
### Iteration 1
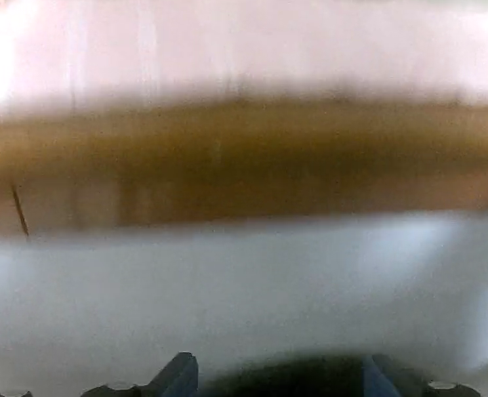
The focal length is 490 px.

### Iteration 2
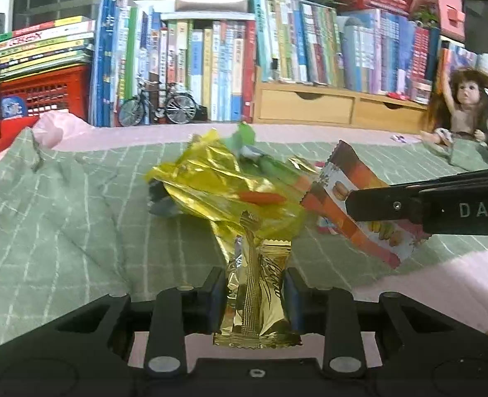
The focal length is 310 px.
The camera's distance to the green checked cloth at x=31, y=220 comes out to 26.1 cm.
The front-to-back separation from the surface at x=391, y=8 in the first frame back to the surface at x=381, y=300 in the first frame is 10.9 cm.
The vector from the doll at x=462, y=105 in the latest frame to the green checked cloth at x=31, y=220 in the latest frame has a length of 88.2 cm.
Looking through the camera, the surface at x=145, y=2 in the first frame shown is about 16.6 cm away.
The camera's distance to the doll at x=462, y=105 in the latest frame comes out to 61.2 cm.
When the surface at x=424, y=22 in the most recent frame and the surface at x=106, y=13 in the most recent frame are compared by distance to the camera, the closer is the surface at x=106, y=13 in the most recent frame.
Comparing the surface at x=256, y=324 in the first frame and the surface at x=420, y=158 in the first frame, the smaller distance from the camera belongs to the surface at x=420, y=158 in the first frame.
